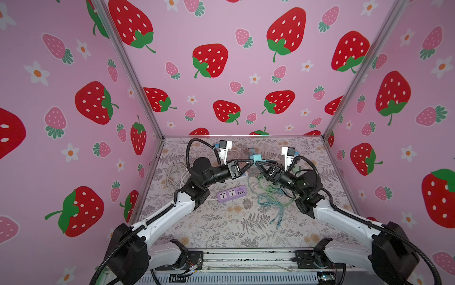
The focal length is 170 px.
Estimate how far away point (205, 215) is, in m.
0.887
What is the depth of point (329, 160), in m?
1.118
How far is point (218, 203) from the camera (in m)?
0.929
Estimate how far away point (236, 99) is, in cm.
105.2
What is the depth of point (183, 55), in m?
0.859
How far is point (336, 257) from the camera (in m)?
0.603
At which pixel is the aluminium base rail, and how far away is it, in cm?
(218, 267), 74.1 cm
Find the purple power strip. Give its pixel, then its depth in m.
(229, 195), 0.926 m
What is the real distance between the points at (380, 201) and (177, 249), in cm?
90.7
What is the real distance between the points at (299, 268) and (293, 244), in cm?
9.0
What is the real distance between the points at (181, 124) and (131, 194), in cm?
53.0
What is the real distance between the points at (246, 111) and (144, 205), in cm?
81.1
